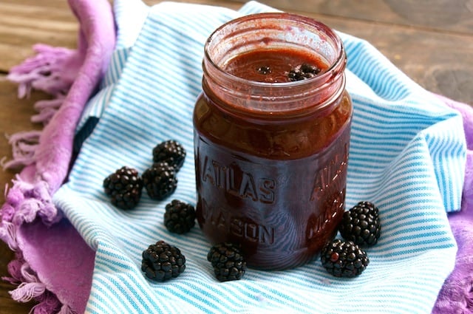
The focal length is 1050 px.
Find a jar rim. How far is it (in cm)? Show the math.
Location: (282, 18)
Opposite edges: (204, 46), (344, 52)
Apparent size = √((344 - 204)² + (52 - 46)²) = 140 px
Real size ≈ 6.8 cm
Depth = focal length × real size / apparent size = 1050 × 6.8 / 140 = 51.0 cm
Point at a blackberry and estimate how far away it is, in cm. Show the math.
Location: (344, 258)
Opposite edges: (321, 253), (367, 265)
Apparent size = √((367 - 321)² + (265 - 253)²) = 48 px
Real size ≈ 2.5 cm
Depth = focal length × real size / apparent size = 1050 × 2.5 / 48 = 54.7 cm
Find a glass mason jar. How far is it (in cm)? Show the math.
Location: (271, 137)
Opposite edges: (269, 267), (278, 12)
Apparent size = √((278 - 269)² + (267 - 12)²) = 255 px
Real size ≈ 12.6 cm
Depth = focal length × real size / apparent size = 1050 × 12.6 / 255 = 51.9 cm
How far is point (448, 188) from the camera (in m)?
0.579
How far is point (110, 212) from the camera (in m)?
0.594
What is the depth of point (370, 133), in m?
0.614
